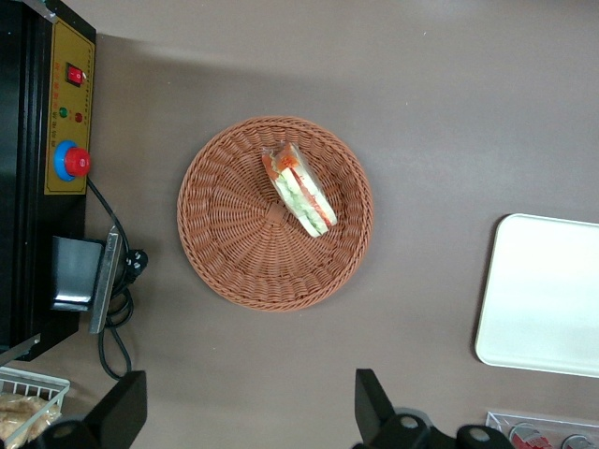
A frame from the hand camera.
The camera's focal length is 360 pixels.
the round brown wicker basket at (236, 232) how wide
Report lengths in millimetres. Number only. 290
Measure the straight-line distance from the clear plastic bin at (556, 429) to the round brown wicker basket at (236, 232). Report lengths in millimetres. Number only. 656
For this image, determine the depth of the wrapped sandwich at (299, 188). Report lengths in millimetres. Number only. 484
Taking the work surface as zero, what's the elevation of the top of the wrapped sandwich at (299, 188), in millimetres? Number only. 121
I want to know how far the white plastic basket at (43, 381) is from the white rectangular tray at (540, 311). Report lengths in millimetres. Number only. 845
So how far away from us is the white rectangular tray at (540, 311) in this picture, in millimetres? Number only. 615
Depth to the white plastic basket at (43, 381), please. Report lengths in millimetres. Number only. 601
